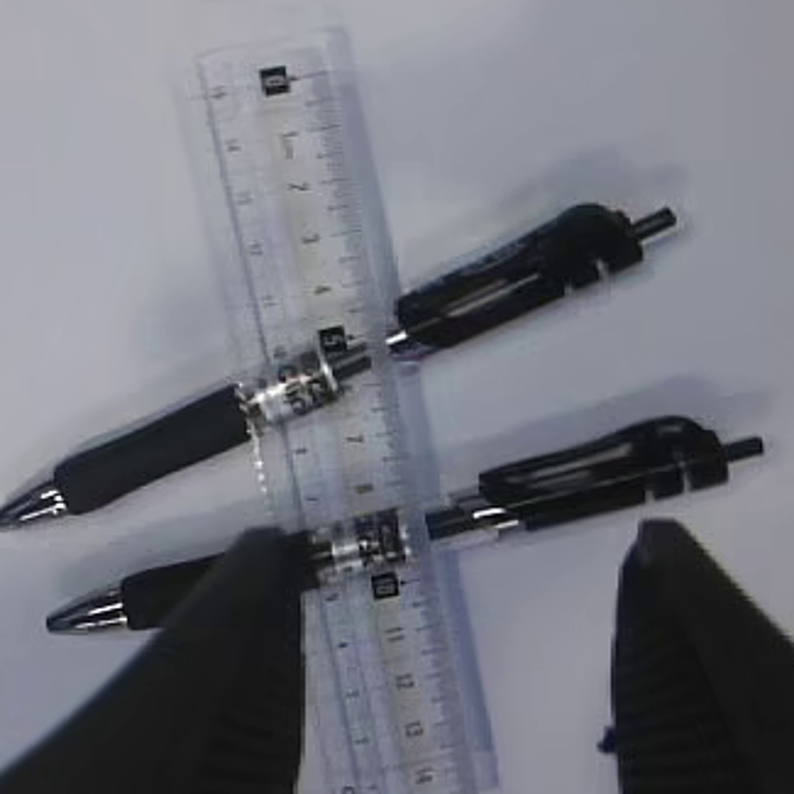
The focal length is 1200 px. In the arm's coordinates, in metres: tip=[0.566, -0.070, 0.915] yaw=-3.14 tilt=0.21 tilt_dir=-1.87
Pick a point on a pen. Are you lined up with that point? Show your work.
Pen: pixel (658, 458)
Where the gripper would land: (402, 305)
Gap right in the picture ~ 0.051 m
Gap up in the picture ~ -0.031 m
Picture right, in the arm's axes = (cos(yaw), sin(yaw)) = (cos(-3.14), sin(-3.14)) = (-1.000, -0.002)
Picture up, in the arm's axes = (-sin(yaw), cos(yaw)) = (0.002, -1.000)
Move = gap right * picture right + gap up * picture up = 0.051 * (-1.000, -0.002) + (-0.031) * (0.002, -1.000) = (-0.051, 0.031) m
New position = tip + move = (0.566, -0.070) + (-0.051, 0.031) = (0.515, -0.039) m
Distance to move = sqrt((-0.051)**2 + 0.031**2) = 0.060 m
Lined up (within 0.02 m)? 0.060 >= 0.02, so no
